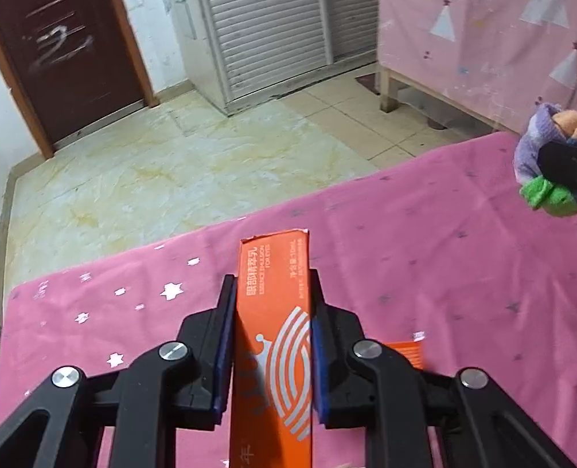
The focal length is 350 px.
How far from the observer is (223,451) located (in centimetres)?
18.5

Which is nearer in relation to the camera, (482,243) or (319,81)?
(482,243)

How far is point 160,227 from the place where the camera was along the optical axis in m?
1.403

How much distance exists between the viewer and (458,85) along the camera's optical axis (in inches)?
49.42

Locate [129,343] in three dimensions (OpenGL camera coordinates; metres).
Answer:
(-0.119, -0.086, -0.240)

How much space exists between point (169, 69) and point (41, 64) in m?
0.894

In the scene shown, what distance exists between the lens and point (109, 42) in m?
1.780

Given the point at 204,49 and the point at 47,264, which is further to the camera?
the point at 204,49

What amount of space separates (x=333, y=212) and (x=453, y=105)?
53.25 inches

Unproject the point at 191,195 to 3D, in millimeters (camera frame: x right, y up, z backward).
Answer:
(-429, 166, -1509)

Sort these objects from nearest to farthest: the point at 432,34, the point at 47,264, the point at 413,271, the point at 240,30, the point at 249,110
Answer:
the point at 413,271 < the point at 432,34 < the point at 47,264 < the point at 240,30 < the point at 249,110

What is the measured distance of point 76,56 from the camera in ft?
5.643

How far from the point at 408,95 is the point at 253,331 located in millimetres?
1825

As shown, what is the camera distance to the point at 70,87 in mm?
1822

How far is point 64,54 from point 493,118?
7.800 feet

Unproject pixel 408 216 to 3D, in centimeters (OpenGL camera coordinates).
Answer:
(10.4, 1.3, -29.2)

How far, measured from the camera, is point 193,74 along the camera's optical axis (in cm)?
208.2

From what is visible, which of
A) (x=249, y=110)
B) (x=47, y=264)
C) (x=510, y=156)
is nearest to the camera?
(x=510, y=156)

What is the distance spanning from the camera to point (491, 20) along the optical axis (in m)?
0.988

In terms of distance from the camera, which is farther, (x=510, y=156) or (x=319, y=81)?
(x=319, y=81)

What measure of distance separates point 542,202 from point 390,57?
5.305 feet

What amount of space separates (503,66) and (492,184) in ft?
3.721

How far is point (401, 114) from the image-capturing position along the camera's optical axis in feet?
5.649
